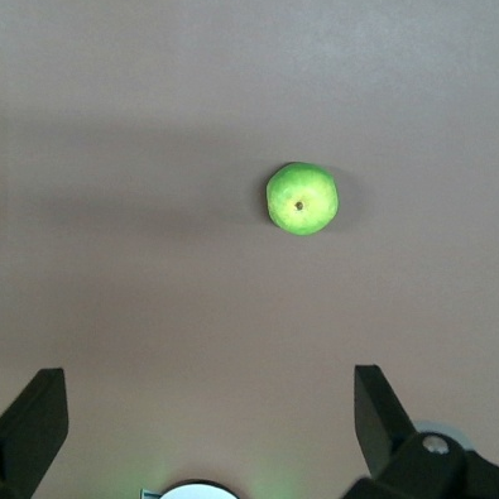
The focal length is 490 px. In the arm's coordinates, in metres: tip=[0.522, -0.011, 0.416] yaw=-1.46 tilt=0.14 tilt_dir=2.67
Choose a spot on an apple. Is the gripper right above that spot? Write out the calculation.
Apple: pixel (302, 200)
Going straight down, the gripper lands at: (257, 166)
Gap right in the picture ≈ 0.051 m
Gap up in the picture ≈ -0.025 m
Picture right, in the arm's axes = (cos(yaw), sin(yaw)) = (cos(-1.46), sin(-1.46)) = (0.111, -0.994)
Picture up, in the arm's axes = (-sin(yaw), cos(yaw)) = (0.994, 0.111)
Move = gap right * picture right + gap up * picture up = 0.051 * (0.111, -0.994) + (-0.025) * (0.994, 0.111) = (-0.019, -0.053) m
New position = tip + move = (0.522, -0.011) + (-0.019, -0.053) = (0.503, -0.064) m
Length of the move = sqrt((-0.019)^2 + (-0.053)^2) = 0.056 m
Lined up (within 0.02 m)? 0.056 >= 0.02, so no
